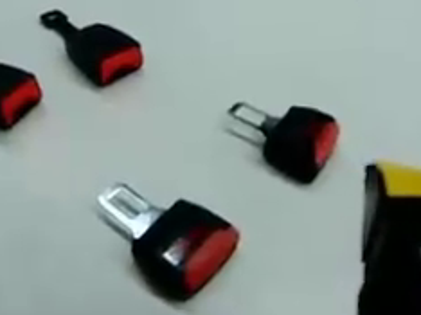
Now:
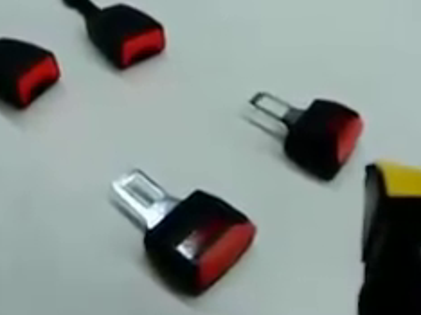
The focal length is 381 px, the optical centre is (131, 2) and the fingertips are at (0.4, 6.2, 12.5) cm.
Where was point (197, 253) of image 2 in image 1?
[183, 259]
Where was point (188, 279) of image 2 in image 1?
[175, 285]
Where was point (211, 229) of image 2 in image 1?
[195, 236]
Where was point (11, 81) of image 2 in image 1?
out of view
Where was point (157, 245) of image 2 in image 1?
[144, 254]
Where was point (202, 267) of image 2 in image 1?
[188, 273]
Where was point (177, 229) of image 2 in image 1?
[162, 237]
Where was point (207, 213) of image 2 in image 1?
[191, 221]
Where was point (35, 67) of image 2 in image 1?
[17, 89]
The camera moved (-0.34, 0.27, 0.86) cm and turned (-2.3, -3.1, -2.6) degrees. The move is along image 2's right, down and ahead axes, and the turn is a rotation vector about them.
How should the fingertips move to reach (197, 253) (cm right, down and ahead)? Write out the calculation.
In image 1: (183, 259)
Lens distortion: too large to triangulate
Depth ~ 16.1 cm
Right of the camera ~ 3.4 cm
Down from the camera ~ 12.7 cm
From the fingertips = (right, down, depth) - fingertips = (3.4, 12.7, 16.1) - (0.4, 6.2, 12.5) = (3.0, 6.5, 3.6) cm
Between the fingers? no
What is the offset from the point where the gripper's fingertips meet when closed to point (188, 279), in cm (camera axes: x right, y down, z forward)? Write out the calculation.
In image 1: (175, 285)
Lens distortion: too large to triangulate
Depth ~ 15.6 cm
Right of the camera ~ 2.9 cm
Down from the camera ~ 14.2 cm
From the fingertips = (right, down, depth) - fingertips = (2.9, 14.2, 15.6) - (0.4, 6.2, 12.5) = (2.5, 8.0, 3.1) cm
Between the fingers? no
